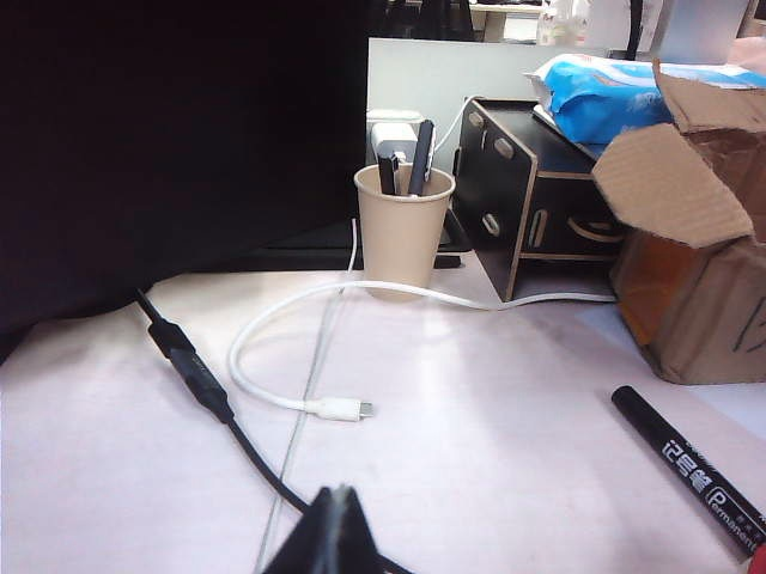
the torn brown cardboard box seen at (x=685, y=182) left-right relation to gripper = Right.
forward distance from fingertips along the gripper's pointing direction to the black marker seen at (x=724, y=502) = 118 millimetres.
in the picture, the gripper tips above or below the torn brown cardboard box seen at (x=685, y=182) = Below.
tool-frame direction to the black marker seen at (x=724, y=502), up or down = Down.
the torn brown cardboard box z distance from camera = 298 millimetres.
